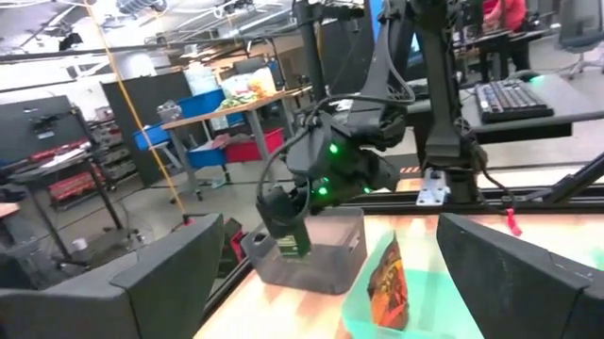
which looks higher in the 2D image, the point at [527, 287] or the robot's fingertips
the robot's fingertips
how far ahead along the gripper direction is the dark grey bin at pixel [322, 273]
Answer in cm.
28.8 centimetres
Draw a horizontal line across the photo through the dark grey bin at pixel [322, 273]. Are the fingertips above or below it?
above
